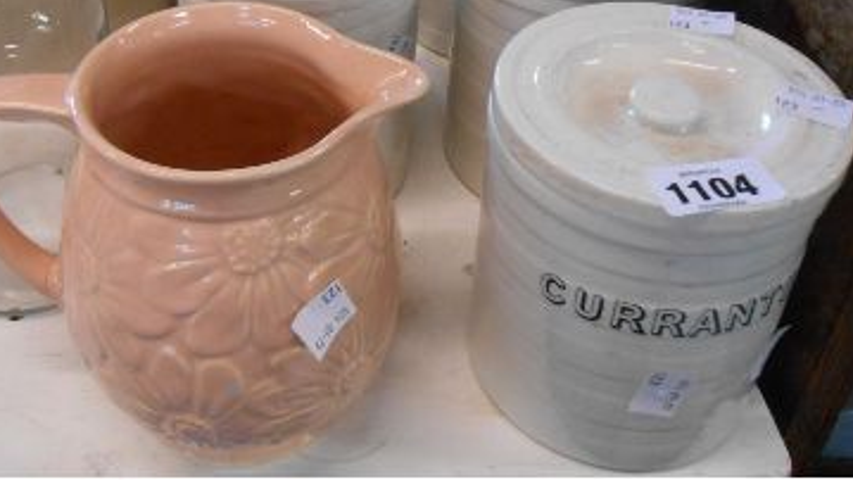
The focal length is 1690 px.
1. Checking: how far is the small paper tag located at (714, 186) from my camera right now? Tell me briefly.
Estimated at 61.2 cm.
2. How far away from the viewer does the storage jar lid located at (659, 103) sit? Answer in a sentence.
It's roughly 64.9 cm from the lens.
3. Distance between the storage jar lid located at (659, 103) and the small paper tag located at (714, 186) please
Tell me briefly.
4.9 cm
